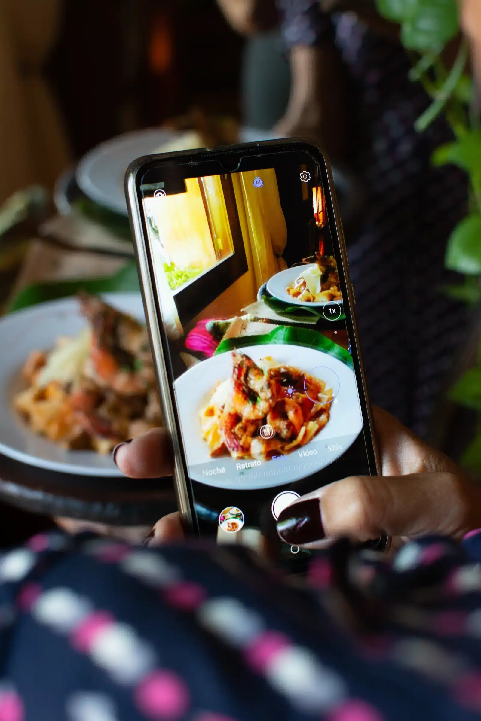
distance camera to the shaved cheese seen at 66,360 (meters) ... 0.763
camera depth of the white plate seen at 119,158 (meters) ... 0.976
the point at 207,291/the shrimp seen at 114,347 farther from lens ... shrimp seen at 114,347
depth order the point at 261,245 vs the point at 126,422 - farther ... point at 126,422
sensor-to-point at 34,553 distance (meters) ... 0.385
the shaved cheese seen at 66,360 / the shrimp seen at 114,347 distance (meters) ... 0.044
